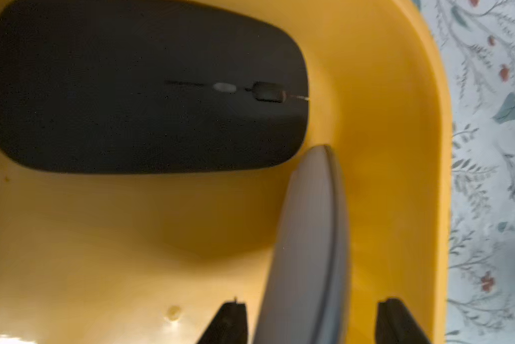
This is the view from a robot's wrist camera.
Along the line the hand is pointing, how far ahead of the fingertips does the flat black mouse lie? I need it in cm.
That'd be 4.2 centimeters.
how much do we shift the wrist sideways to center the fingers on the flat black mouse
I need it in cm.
5.5 centimeters to the left to line up with the flat black mouse.
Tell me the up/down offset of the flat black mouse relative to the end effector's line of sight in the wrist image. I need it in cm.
Nudge it 5.1 centimeters up.
